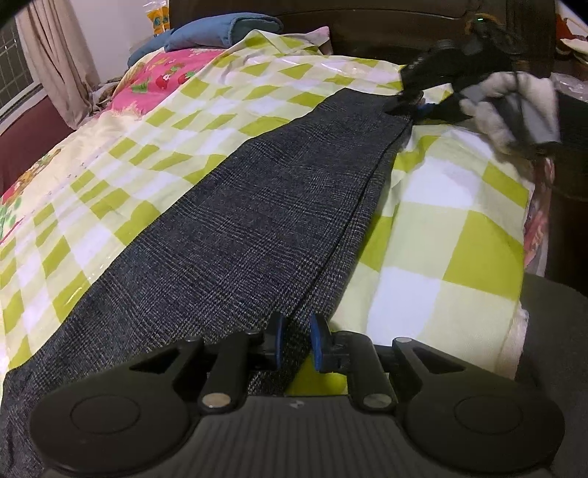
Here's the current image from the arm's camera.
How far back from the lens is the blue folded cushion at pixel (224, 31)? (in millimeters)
Roughly 509 mm from the viewpoint.
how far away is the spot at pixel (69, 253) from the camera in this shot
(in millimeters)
The camera is 250 mm from the spot at pixel (69, 253).
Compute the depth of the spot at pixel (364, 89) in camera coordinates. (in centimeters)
Somewhere near 40.1 cm.
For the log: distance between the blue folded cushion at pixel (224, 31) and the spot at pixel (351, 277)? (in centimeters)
Close to 71.0 cm.
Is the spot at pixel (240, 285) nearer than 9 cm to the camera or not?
Nope
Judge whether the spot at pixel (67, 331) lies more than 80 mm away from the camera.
Yep
